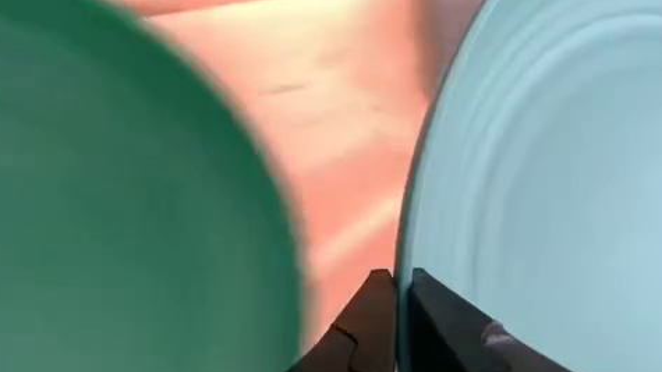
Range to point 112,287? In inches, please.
Its depth is about 6in.
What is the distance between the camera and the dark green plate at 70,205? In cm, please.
14cm, roughly.
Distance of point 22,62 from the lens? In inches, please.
It's about 5in away.
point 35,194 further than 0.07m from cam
Yes.
